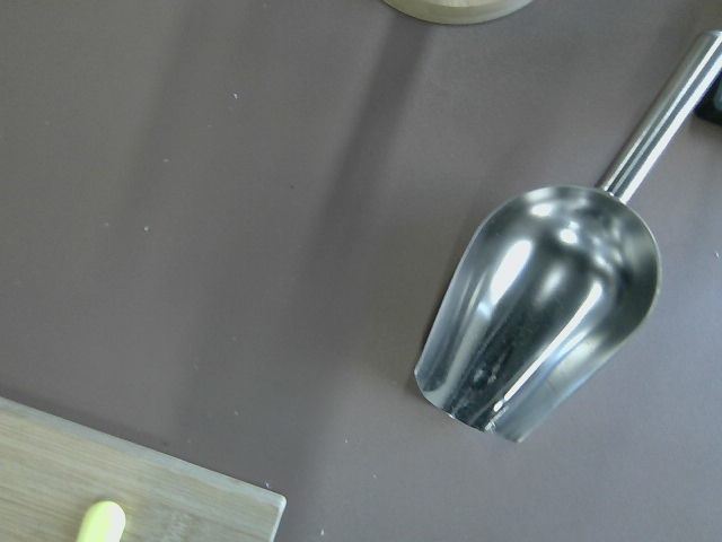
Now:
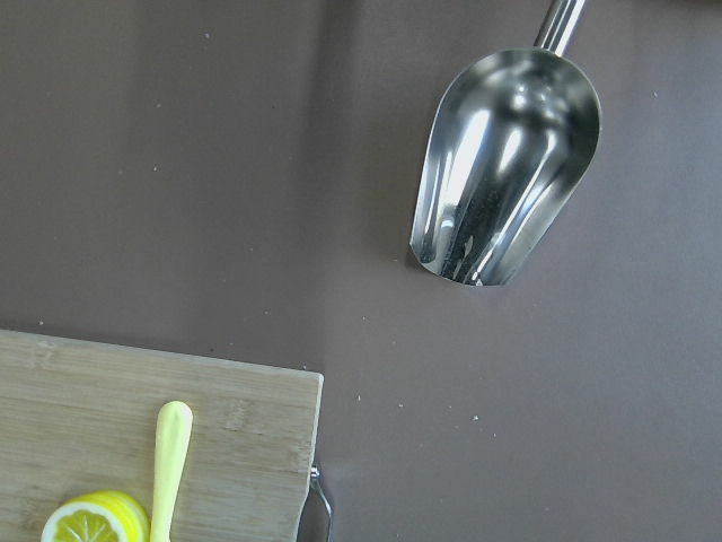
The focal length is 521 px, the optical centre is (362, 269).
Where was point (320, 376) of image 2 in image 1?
[283, 501]
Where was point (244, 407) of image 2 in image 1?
[187, 522]
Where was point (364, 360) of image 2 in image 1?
[338, 491]
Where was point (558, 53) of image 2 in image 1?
[624, 200]
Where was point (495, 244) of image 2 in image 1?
[514, 389]
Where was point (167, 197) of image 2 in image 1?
[153, 260]
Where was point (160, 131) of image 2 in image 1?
[162, 187]
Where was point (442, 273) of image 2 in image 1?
[445, 408]
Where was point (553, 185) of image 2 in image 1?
[592, 339]
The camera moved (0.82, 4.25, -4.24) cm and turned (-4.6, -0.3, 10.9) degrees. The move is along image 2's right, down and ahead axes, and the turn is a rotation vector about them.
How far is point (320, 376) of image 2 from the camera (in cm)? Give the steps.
Same point in image 1: (283, 501)
Lens distortion: small
Corrected for the turn = (283, 501) rotated by (4.6, 0.3, -10.9) degrees = (328, 463)
Parallax in y = 463 - 376 = 87 px
Pixels from centre = 463 - 269 = 194 px
Depth = (focal length * move down - pixels from centre * move ahead) / parallax = (521 * 4.25 - 194 * (-4.24)) / 87 = (2214.25 - (-822.56)) / 87 = 3036.81 / 87 = 34.9 cm
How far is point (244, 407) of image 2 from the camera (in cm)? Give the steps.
Same point in image 1: (187, 522)
Lens distortion: small
Corrected for the turn = (187, 522) rotated by (4.6, 0.3, -10.9) degrees = (242, 499)
Parallax in y = 499 - 407 = 92 px
Pixels from centre = 499 - 269 = 230 px
Depth = (focal length * move down - pixels from centre * move ahead) / parallax = (521 * 4.25 - 230 * (-4.24)) / 92 = (2214.25 - (-975.2)) / 92 = 3189.45 / 92 = 34.7 cm
